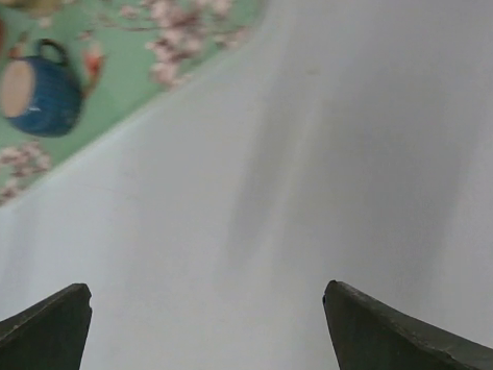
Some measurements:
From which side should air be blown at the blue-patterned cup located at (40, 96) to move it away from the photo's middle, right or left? right
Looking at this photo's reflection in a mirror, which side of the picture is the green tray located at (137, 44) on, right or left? right
